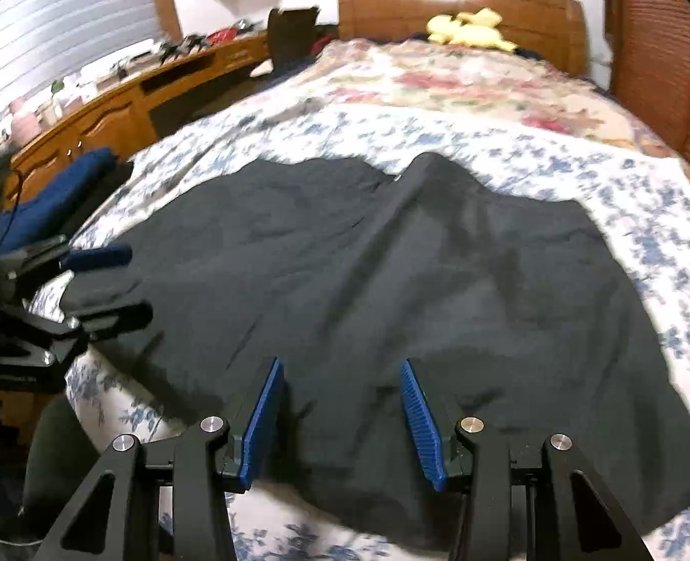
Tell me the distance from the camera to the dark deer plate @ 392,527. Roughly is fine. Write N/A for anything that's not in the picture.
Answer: N/A
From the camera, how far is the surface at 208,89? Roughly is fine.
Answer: About 50 inches.
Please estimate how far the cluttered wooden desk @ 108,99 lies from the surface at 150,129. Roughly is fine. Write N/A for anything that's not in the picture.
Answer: About 11 inches.
